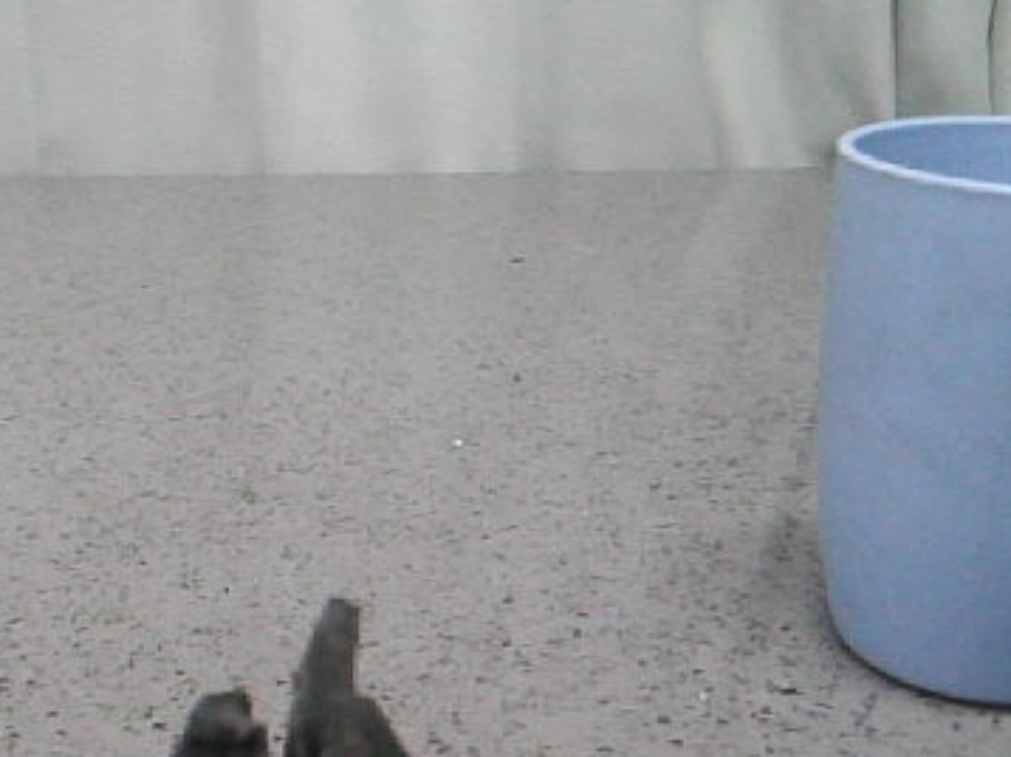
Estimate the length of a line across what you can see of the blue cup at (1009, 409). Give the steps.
Physical span ≈ 12.1 cm
Opposite edges: (1009, 117), (1009, 704)
Apparent span = 704 - 117 = 587 px
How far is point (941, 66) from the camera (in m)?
0.743
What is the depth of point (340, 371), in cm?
47.1
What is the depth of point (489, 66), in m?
0.749
